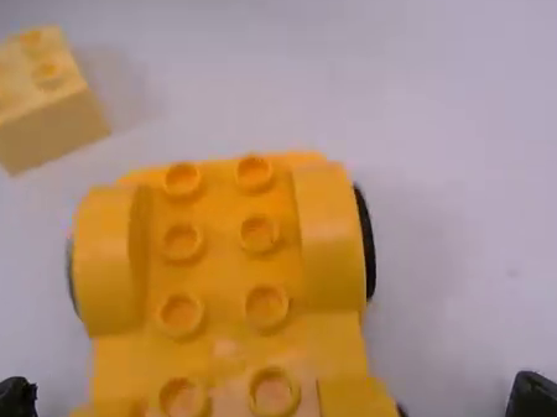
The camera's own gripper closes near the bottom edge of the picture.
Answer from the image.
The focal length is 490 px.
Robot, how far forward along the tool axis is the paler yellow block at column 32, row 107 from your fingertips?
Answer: 6.7 centimetres along the approach axis.
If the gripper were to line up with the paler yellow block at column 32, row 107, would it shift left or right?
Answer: Pretty sure it's left.
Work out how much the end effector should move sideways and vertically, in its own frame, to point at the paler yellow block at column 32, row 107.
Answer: Move 6.8 centimetres to the left and 4.3 centimetres up.
